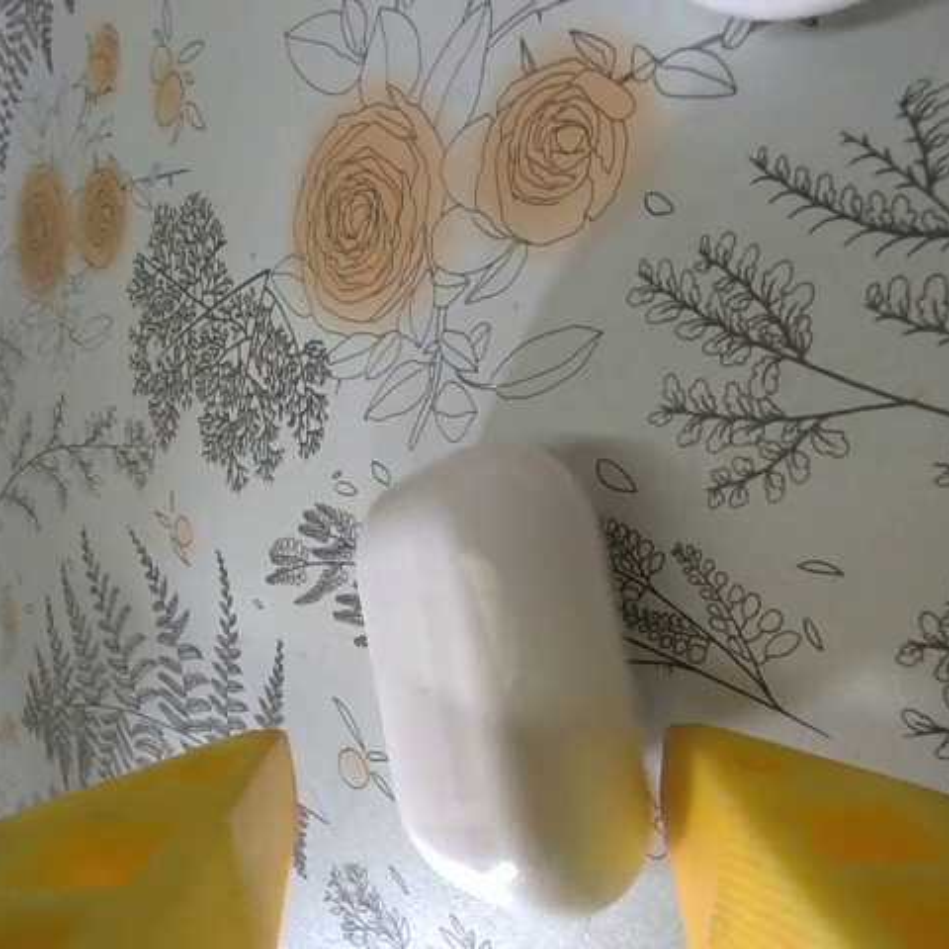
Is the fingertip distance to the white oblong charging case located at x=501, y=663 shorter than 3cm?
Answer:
yes
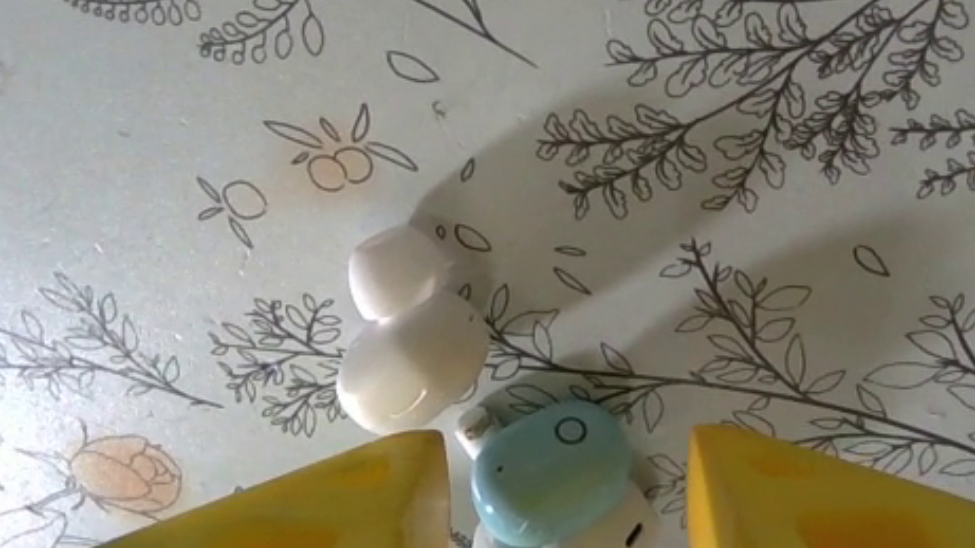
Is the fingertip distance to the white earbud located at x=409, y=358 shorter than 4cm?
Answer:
yes
